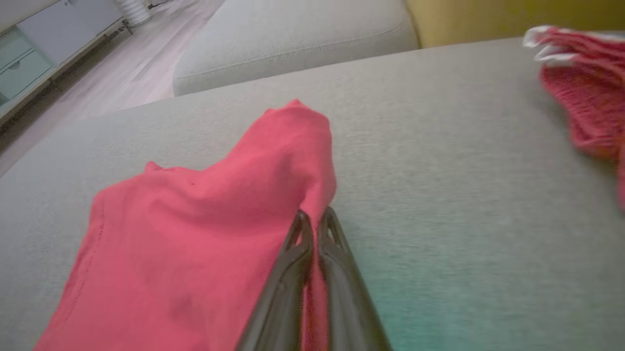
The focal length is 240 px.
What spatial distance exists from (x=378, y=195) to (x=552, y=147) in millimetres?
134

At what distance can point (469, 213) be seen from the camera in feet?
0.508

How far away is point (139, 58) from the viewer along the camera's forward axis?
73.43 inches

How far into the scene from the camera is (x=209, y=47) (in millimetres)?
538

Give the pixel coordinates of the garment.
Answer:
(205, 229)

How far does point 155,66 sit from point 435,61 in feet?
6.579

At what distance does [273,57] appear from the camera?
48.4 centimetres

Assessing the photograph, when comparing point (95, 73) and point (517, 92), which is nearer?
point (517, 92)

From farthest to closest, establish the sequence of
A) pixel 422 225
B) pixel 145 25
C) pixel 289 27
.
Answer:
pixel 145 25
pixel 289 27
pixel 422 225

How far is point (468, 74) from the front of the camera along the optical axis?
0.793 ft

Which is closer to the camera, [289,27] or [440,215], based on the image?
[440,215]

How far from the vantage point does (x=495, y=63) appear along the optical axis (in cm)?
24.7

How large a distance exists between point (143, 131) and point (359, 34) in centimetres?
41.0

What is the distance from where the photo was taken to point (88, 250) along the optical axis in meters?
0.180

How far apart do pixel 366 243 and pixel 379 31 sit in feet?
1.516

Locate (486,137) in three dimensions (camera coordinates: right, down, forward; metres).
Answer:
(0.136, -0.045, 0.186)

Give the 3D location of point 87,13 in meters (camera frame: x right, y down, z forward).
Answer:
(-2.022, -1.628, 2.016)

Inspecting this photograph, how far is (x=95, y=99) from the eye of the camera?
157.8cm
